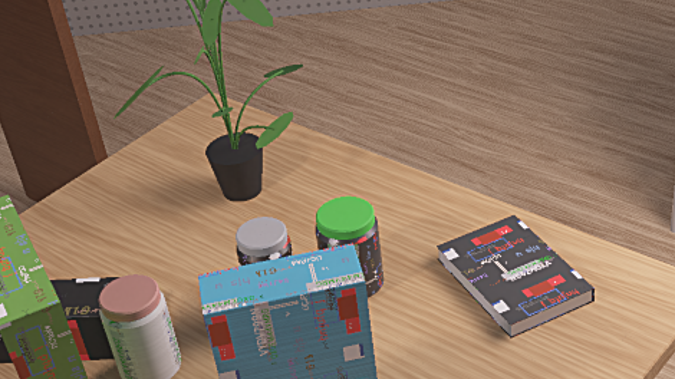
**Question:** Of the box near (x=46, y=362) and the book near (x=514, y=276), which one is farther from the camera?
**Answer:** the book

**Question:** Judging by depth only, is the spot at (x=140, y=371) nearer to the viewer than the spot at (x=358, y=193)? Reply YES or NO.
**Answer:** YES

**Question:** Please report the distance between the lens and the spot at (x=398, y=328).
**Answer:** approximately 1.27 meters

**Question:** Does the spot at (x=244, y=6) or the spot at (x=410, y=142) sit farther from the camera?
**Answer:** the spot at (x=410, y=142)

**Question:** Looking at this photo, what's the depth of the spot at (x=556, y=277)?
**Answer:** approximately 1.28 meters

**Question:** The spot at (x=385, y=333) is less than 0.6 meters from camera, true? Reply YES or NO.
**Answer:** NO

